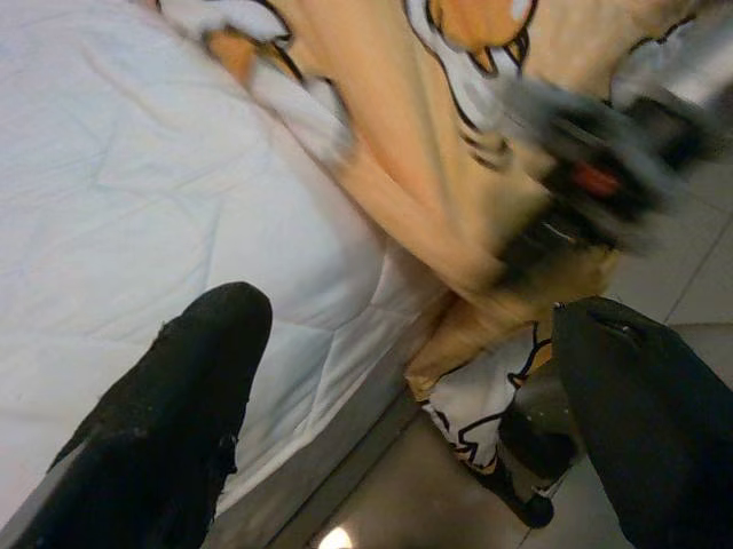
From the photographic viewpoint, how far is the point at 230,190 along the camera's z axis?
32.4 cm

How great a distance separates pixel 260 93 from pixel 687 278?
3.133 ft

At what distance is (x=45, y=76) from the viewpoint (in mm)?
381

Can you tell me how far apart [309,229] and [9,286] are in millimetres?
188

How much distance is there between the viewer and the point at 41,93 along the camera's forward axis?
1.216 ft

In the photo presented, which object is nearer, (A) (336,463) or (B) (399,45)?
(B) (399,45)

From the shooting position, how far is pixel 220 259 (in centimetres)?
30.2

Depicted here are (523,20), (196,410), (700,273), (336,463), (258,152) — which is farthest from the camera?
(700,273)

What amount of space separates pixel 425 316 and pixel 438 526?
574 mm

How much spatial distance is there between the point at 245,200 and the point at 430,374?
0.929 feet

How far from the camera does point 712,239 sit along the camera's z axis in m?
1.003

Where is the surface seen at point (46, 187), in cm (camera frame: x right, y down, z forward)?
(-22.5, -6.2, 32.3)

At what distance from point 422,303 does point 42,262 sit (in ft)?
0.877

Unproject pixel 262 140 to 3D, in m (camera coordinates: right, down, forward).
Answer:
(-0.080, -0.101, 0.345)

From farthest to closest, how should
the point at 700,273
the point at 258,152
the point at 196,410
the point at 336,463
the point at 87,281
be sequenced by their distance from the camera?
the point at 700,273, the point at 336,463, the point at 258,152, the point at 87,281, the point at 196,410

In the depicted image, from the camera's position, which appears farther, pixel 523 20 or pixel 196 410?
pixel 523 20

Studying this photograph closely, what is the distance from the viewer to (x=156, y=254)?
0.300 m

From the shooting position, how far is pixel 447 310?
0.437 meters

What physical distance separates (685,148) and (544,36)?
0.234 m

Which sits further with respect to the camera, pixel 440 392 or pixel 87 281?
pixel 440 392

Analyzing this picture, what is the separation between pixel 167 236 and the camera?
30.6cm

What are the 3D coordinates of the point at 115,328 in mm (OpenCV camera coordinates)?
(-152, 31, 278)

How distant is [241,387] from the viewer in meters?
0.086
